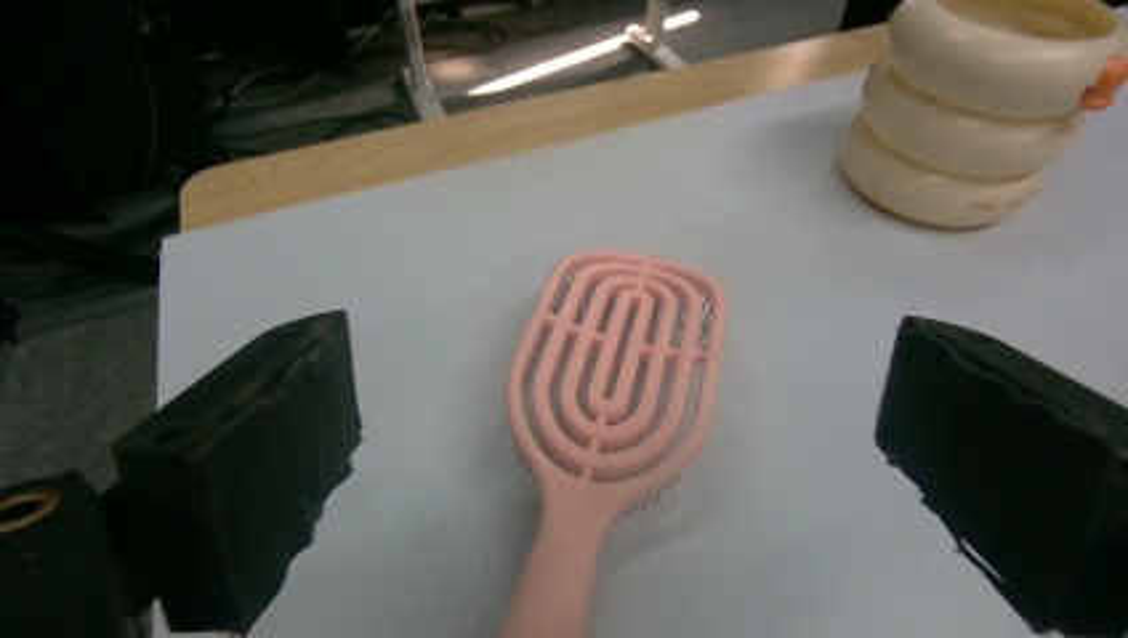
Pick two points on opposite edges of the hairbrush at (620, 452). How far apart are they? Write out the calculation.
Actual span ≈ 5.7 cm
Edges: (516, 438), (687, 462)
Span in pixels = √((687 − 516)² + (462 − 438)²) = 173 px
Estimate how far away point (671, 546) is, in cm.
20.1
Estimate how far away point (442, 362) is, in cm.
25.4
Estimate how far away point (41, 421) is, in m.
0.962
